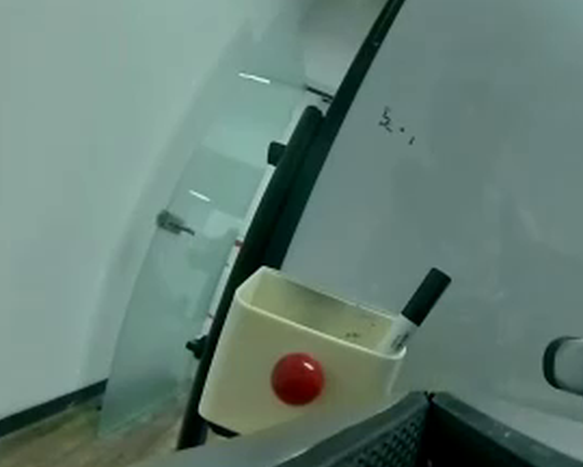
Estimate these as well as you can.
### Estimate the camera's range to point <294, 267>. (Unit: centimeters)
33 centimeters

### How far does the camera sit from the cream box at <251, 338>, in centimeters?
22 centimeters

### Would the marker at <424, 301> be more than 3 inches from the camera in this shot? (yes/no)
Yes

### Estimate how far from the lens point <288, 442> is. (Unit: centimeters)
8 centimeters

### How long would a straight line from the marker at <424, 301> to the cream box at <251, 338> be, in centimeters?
12 centimeters

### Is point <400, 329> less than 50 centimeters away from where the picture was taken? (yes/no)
Yes

